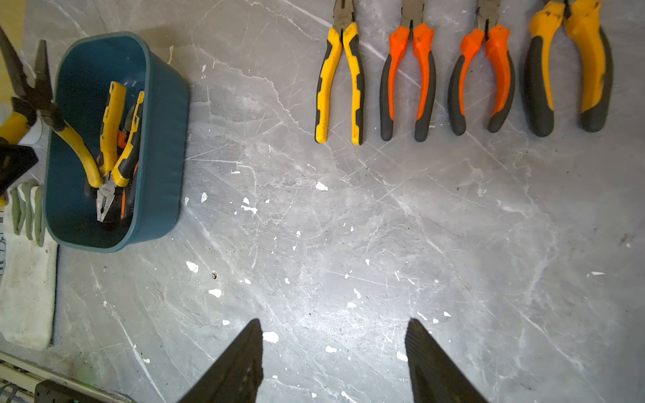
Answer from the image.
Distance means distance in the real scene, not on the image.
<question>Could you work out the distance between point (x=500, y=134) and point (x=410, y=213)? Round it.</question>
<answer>Somewhere around 4 in.</answer>
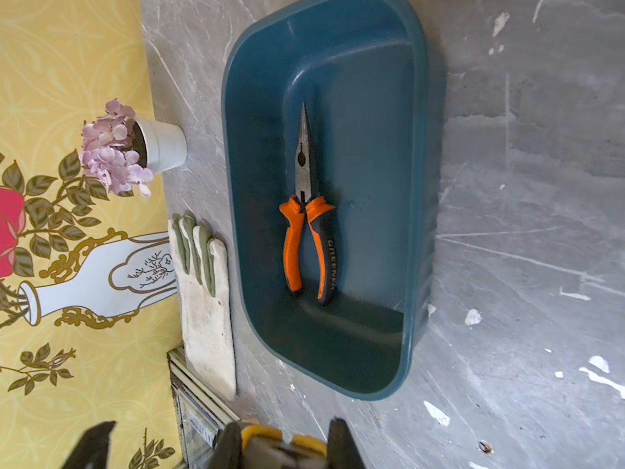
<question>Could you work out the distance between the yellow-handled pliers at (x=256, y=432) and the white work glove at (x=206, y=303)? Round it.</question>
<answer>Somewhere around 16 in.</answer>
